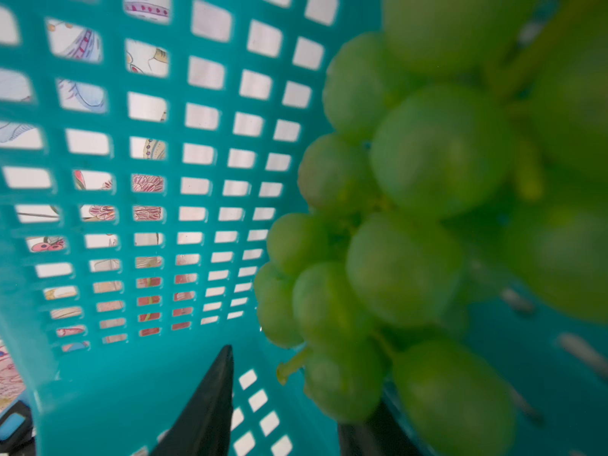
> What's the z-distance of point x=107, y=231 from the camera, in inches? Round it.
3 inches
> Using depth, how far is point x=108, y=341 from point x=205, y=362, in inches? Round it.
2 inches
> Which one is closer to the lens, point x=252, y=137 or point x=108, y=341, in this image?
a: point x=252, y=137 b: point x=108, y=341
a
